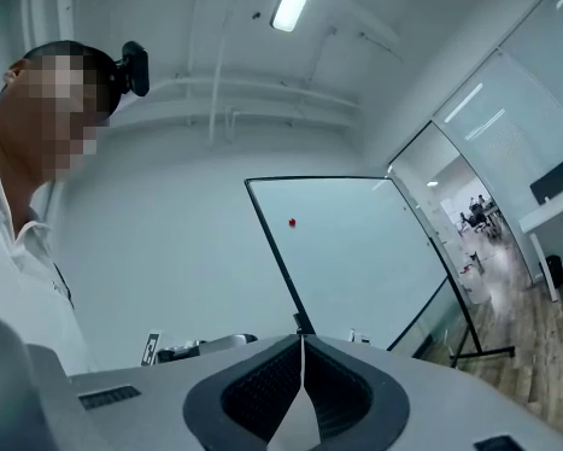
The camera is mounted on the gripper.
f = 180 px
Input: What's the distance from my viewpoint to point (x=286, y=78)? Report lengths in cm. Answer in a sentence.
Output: Point (x=286, y=78) has a depth from the camera of 203.0 centimetres.
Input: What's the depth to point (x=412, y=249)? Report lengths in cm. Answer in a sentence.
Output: The estimated depth of point (x=412, y=249) from the camera is 93.0 centimetres.
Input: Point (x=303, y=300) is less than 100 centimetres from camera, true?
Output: Yes.
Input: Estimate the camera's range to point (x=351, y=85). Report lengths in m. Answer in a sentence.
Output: Point (x=351, y=85) appears at a camera distance of 2.290 metres.
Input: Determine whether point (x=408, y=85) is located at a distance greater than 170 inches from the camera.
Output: No.
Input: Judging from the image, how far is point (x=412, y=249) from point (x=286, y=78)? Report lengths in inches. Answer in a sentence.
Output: The distance from point (x=412, y=249) to point (x=286, y=78) is 95.7 inches.
